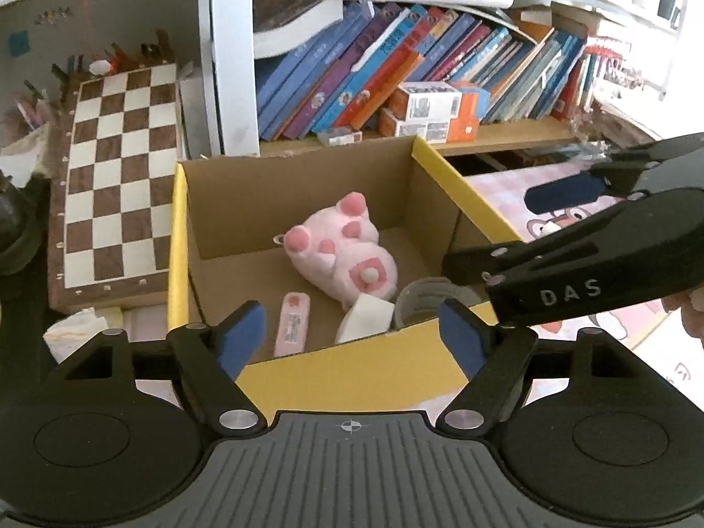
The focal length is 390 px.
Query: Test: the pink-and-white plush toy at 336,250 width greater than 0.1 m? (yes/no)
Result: No
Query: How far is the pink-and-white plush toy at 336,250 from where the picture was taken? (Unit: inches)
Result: 12.8
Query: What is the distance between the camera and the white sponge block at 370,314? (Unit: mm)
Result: 289
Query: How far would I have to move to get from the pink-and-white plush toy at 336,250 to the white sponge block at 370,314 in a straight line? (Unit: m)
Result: 0.065
